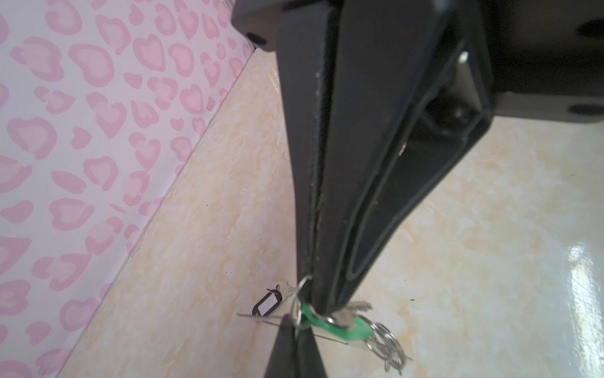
Query: Give me the depth of point 245,10. Use m. Roughly is fine.
Result: ~0.08 meters.
Query: Give me the depth of point 123,121. Use m. Roughly is fine.
Result: ~0.51 meters.
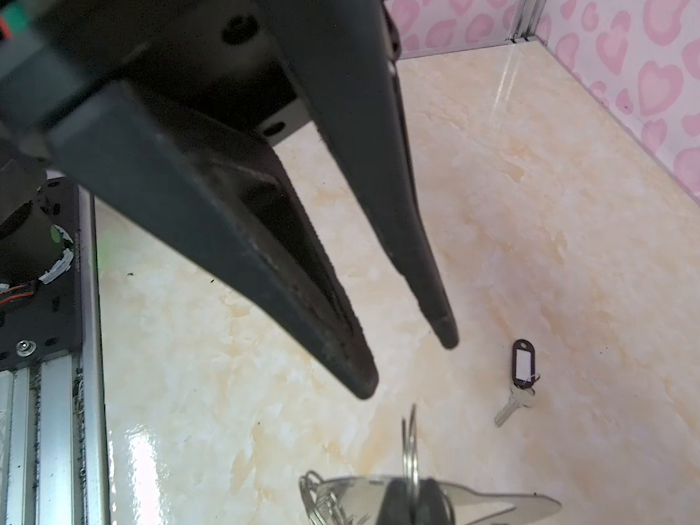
Query: Give me the depth of point 612,434. Use m. Roughly is fine.
Result: ~0.34 meters.
Query: Give me the depth of point 482,46. Use m. Roughly is fine.
Result: ~0.77 meters.
